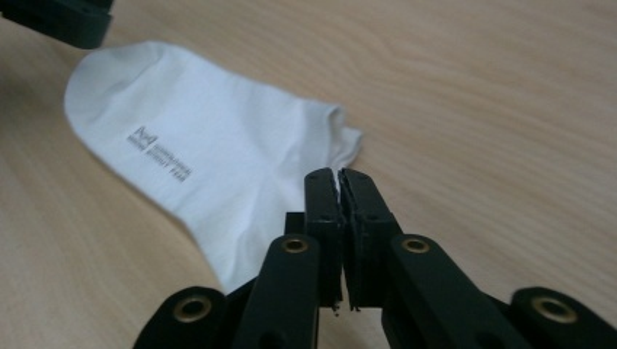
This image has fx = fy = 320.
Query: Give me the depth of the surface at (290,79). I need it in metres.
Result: 0.189 metres
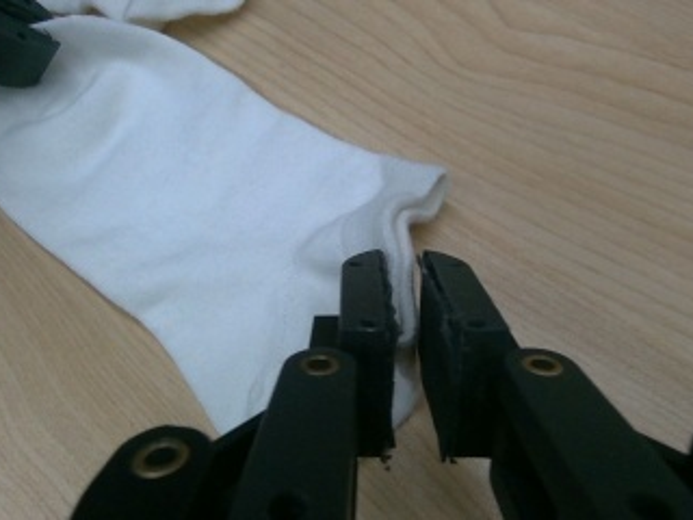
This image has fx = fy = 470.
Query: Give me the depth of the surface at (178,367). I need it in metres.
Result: 0.115 metres
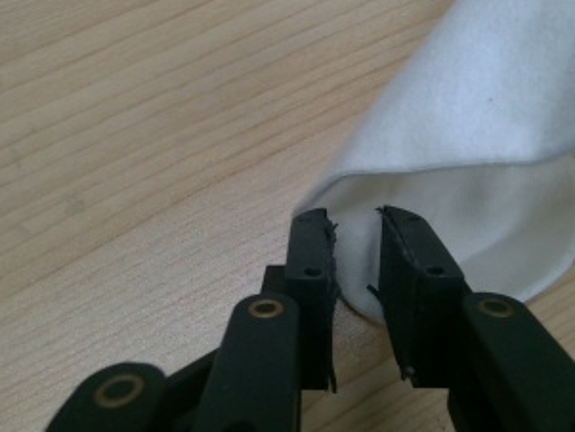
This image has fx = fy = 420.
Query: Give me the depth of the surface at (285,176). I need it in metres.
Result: 0.125 metres
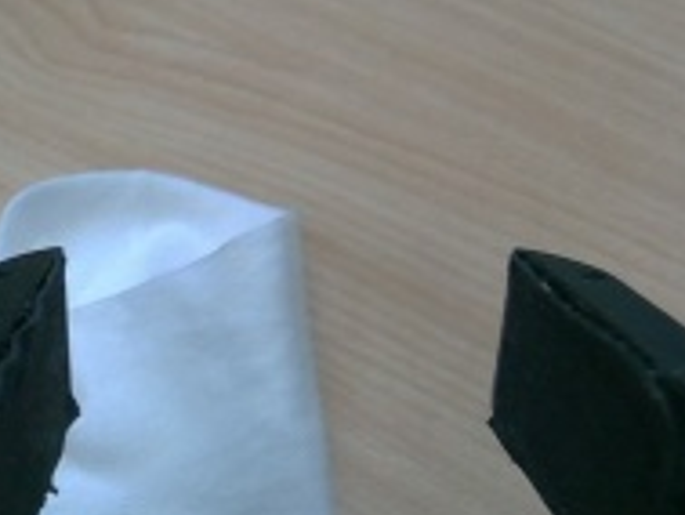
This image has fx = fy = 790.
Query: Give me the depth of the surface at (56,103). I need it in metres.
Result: 0.229 metres
